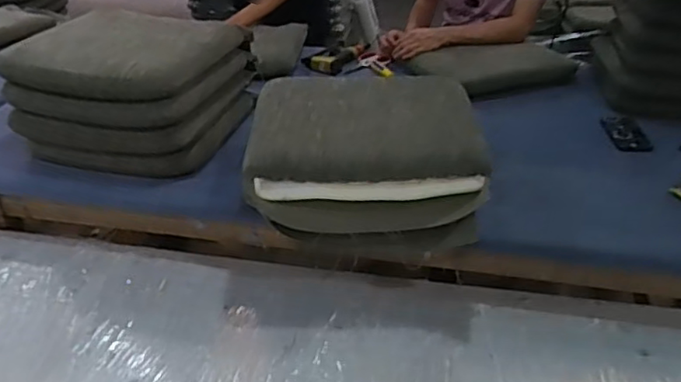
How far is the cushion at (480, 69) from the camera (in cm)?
173.7
